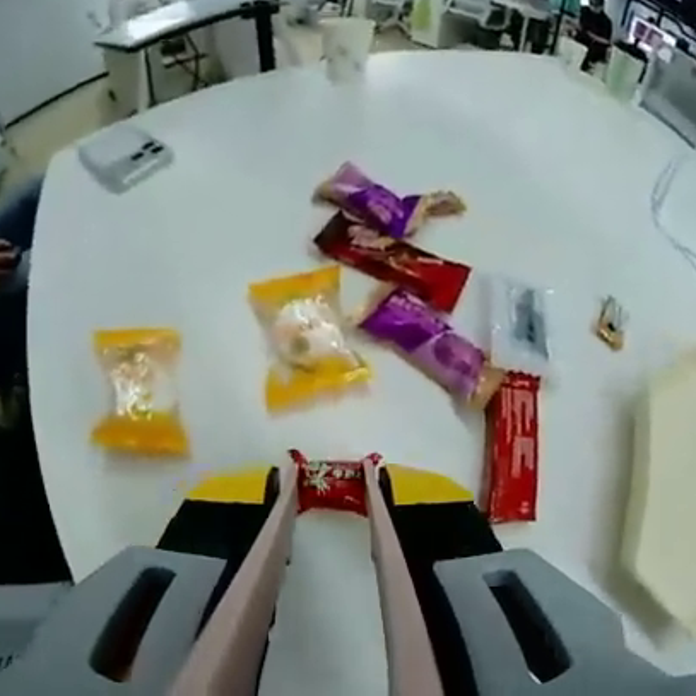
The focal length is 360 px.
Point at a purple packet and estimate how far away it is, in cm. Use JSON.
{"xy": [397, 318], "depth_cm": 18.6}
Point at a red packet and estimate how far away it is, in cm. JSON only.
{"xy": [512, 455], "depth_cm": 14.4}
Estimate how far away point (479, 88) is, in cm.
43.1
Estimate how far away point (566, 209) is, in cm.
26.9
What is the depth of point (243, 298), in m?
0.214
